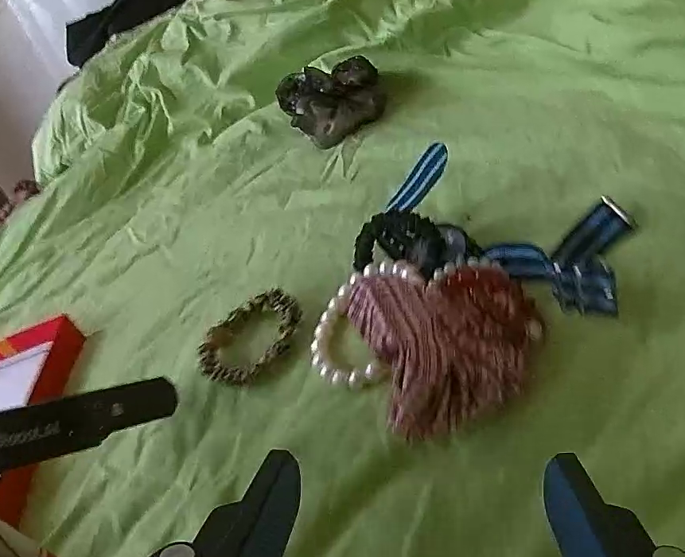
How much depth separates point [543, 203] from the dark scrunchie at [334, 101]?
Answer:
15.0 cm
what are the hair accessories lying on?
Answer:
a wrinkled green sheet
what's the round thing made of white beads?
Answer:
a pearl-like bracelet or hair tie
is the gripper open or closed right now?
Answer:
open
